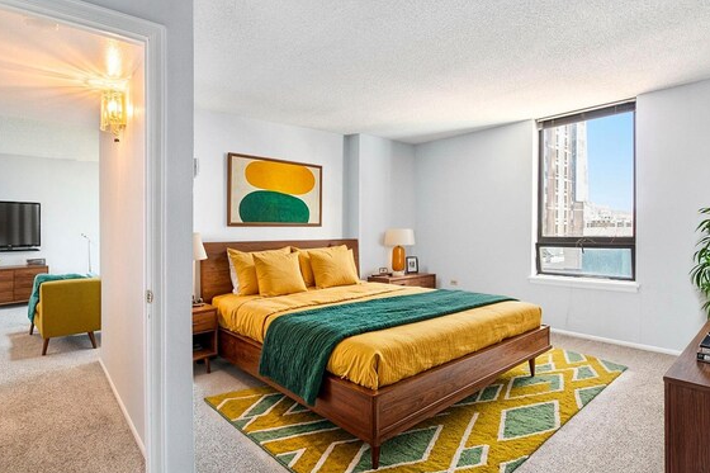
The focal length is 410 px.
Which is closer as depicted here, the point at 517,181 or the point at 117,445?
the point at 117,445

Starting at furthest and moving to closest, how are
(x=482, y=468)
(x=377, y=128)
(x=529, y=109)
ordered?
(x=377, y=128), (x=529, y=109), (x=482, y=468)

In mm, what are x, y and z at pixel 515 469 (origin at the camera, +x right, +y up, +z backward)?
(839, -1219, -2051)

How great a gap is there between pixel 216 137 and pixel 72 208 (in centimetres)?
451

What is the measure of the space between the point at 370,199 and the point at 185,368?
3.93 m

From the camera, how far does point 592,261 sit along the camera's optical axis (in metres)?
4.46

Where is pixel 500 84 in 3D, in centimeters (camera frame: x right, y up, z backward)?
(131, 137, -364)

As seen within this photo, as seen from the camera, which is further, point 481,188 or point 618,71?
point 481,188

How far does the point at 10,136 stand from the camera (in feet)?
18.2

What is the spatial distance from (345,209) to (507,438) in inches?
147

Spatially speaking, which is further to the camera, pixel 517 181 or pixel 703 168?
pixel 517 181

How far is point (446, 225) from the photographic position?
5.74 meters

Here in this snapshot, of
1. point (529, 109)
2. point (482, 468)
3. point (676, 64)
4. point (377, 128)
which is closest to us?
point (482, 468)

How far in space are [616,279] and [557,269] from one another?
0.66 metres

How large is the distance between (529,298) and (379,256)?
6.71ft

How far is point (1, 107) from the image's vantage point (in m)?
3.55

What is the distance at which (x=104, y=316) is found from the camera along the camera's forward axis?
3.59 m

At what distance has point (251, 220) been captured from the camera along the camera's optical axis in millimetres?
4674

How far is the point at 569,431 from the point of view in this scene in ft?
7.92

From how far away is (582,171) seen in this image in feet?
15.0

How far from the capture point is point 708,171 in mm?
3542

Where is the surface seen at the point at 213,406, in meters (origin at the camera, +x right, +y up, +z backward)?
(-0.99, -1.20, -2.88)

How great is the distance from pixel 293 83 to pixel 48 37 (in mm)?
1768
